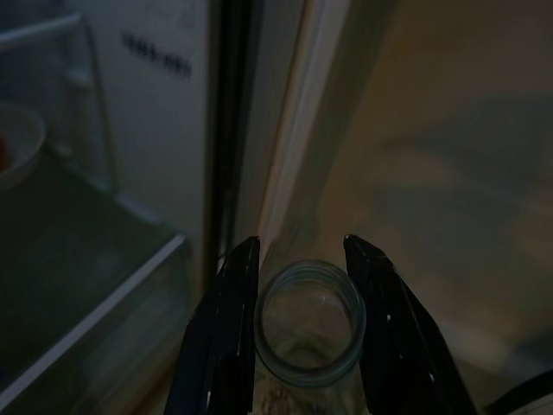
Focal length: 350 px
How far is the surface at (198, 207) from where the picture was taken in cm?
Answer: 38.7
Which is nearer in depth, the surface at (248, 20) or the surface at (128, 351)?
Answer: surface at (248, 20)
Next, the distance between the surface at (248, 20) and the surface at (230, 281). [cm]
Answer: 20.8
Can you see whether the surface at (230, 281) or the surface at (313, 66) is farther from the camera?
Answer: surface at (313, 66)
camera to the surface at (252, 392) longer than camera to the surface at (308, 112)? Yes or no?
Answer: No.
